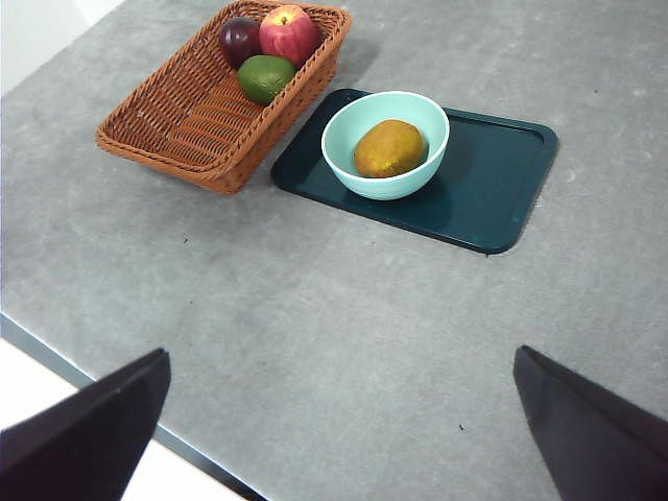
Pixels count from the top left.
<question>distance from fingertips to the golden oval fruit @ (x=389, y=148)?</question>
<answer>343 millimetres</answer>
